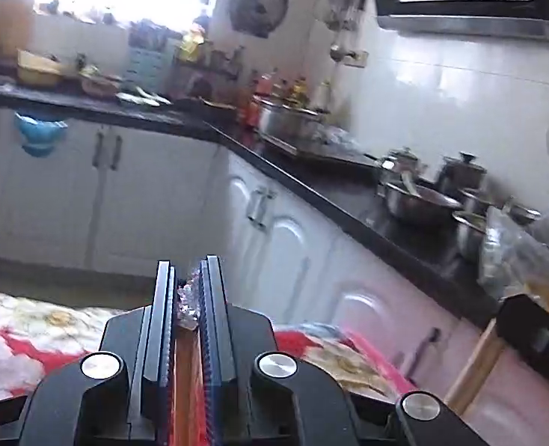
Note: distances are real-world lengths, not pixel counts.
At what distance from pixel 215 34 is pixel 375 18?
30.24 inches

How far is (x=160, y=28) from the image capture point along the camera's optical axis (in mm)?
1965

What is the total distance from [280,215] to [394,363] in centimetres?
58.3

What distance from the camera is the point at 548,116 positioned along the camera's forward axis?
1095mm

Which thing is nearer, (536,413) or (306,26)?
(536,413)

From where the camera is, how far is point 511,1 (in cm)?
108.6

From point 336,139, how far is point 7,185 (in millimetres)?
1262

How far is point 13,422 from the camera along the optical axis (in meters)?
0.066

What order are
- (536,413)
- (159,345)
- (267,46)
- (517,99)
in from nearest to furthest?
1. (159,345)
2. (536,413)
3. (517,99)
4. (267,46)

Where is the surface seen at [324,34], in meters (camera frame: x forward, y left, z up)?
(2.145, -0.276, 0.912)

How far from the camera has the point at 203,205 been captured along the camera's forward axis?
176.2 cm

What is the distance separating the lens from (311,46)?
2240 mm

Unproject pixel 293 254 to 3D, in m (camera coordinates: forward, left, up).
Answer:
(1.207, -0.051, -0.083)

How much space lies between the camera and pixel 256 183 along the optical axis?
4.704ft

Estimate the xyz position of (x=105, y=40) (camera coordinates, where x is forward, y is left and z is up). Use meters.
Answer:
(1.884, 0.752, 0.830)

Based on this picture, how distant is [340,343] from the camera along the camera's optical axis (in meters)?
0.753

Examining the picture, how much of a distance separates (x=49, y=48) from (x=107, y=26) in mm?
287

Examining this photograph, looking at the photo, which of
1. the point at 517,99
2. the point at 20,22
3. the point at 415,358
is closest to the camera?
the point at 415,358

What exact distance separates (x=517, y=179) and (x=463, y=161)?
0.174 m

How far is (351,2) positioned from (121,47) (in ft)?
3.607

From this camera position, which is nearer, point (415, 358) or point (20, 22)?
point (415, 358)

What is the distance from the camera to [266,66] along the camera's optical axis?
7.231 ft
